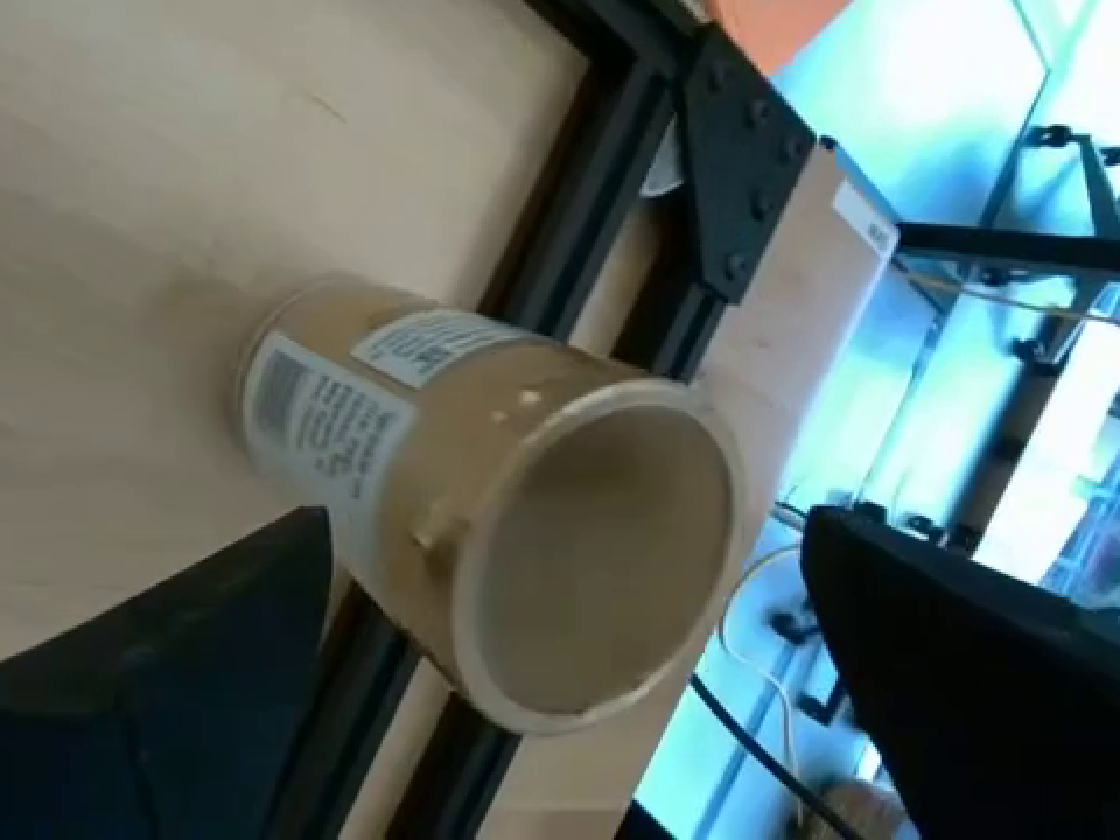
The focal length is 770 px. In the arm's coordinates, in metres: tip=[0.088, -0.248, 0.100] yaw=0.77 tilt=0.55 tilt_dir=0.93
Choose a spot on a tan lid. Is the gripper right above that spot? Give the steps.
Tan lid: pixel (479, 526)
Going straight down, the gripper lands at: (323, 397)
Gap right in the image ≈ -0.015 m (measured parallel to the ground, though from here the point appears right of the landing spot)
Gap up in the image ≈ 0.008 m (measured parallel to the ground, though from here the point appears below the landing spot)
Image right, in the arm's axes = (cos(yaw), sin(yaw)) = (cos(0.77), sin(0.77)) = (0.718, 0.696)
Image up, in the arm's axes = (-sin(yaw), cos(yaw)) = (-0.696, 0.718)
Move = gap right × image right + gap up × image up = -0.015 × (0.718, 0.696) + 0.008 × (-0.696, 0.718) = (-0.016, -0.005) m
Target = tip + move = (0.088, -0.248) + (-0.016, -0.005) = (0.072, -0.253) m
Distance to move = √((-0.016)² + (-0.005)²) = 0.017 m
Lined up (within 0.02 m)? 0.017 < 0.02, so yes
